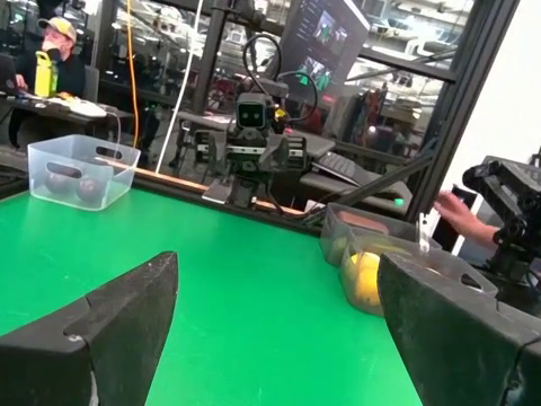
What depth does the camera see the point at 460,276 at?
60.0 cm

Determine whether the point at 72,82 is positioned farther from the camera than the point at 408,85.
no

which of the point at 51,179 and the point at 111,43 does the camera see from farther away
the point at 111,43

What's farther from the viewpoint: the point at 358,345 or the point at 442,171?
the point at 442,171

